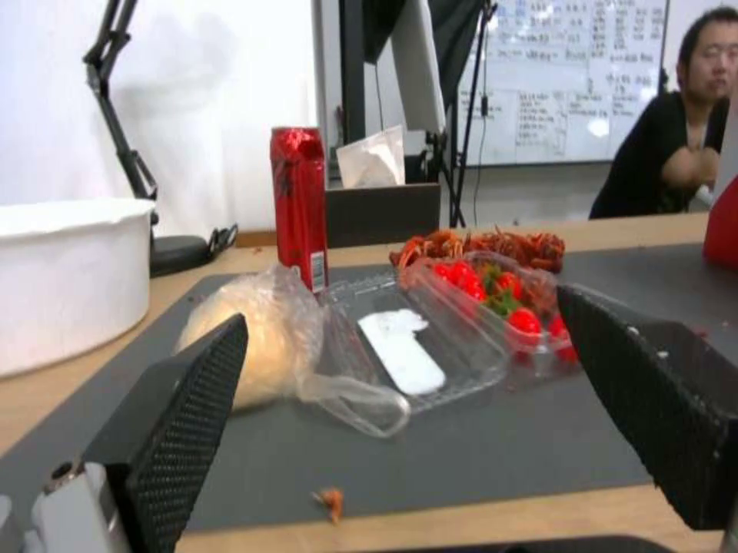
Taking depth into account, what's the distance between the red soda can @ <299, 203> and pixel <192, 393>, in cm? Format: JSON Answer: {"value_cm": 31.9}
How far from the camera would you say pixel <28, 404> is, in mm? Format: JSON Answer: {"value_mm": 269}
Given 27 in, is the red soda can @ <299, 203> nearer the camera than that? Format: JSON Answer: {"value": true}
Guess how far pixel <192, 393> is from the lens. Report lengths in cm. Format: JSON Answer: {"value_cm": 8.8}
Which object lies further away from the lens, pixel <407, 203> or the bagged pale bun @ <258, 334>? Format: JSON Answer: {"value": "pixel <407, 203>"}
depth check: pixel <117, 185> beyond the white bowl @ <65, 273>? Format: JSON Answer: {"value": true}
